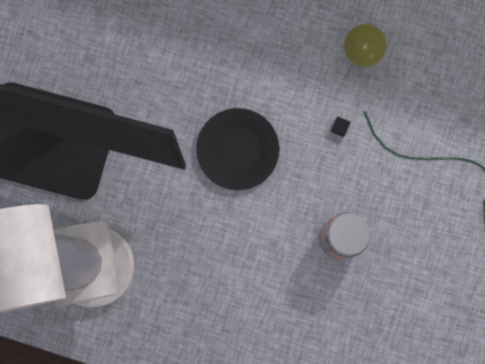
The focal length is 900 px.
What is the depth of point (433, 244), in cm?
158.1
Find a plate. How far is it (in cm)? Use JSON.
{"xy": [237, 149], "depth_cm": 159.3}
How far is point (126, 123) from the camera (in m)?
1.125
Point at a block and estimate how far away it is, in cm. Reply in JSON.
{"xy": [340, 127], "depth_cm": 157.8}
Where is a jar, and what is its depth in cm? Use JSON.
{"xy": [345, 236], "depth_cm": 144.9}
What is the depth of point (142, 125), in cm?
112.4
